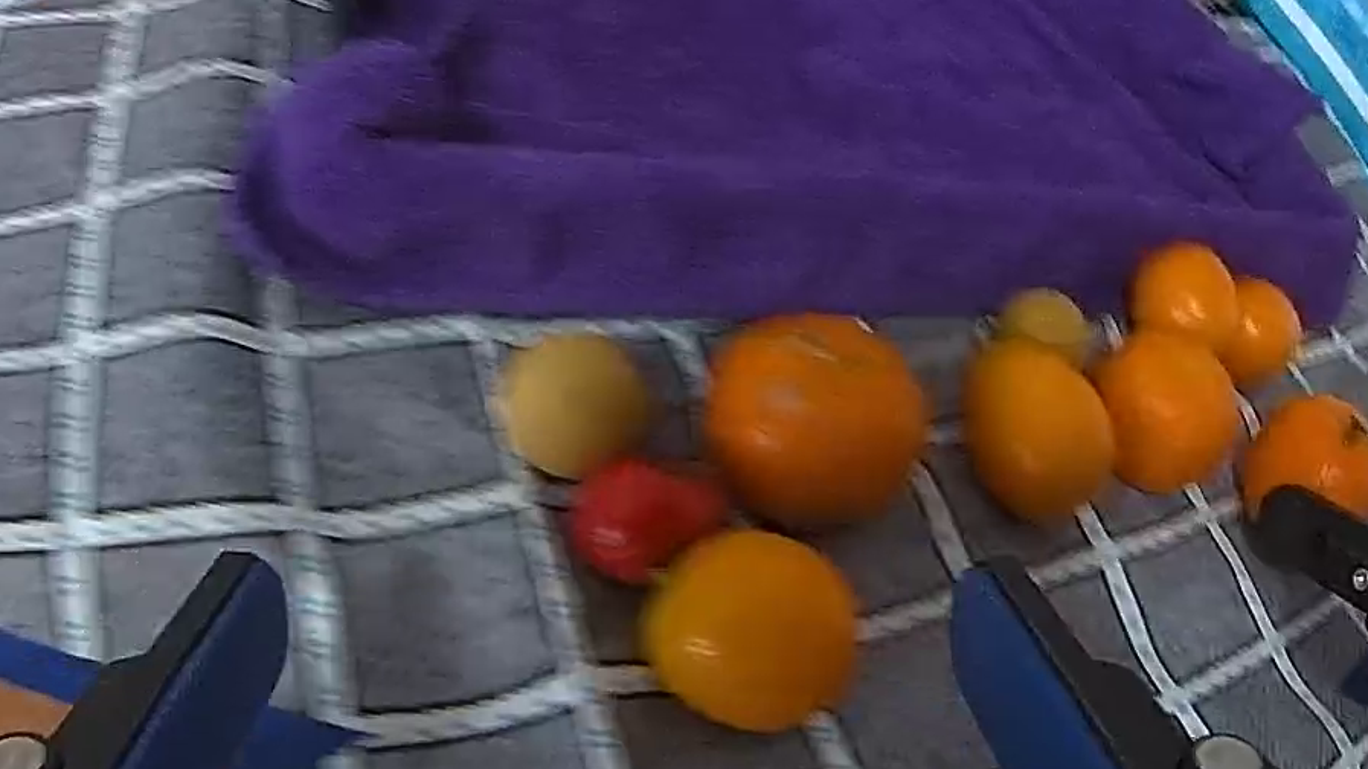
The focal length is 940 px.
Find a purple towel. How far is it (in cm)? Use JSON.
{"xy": [664, 54], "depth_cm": 25.3}
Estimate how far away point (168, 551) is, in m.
0.140
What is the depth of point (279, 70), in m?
0.217
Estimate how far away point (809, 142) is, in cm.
24.3
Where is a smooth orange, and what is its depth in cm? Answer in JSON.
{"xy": [816, 420], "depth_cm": 15.9}
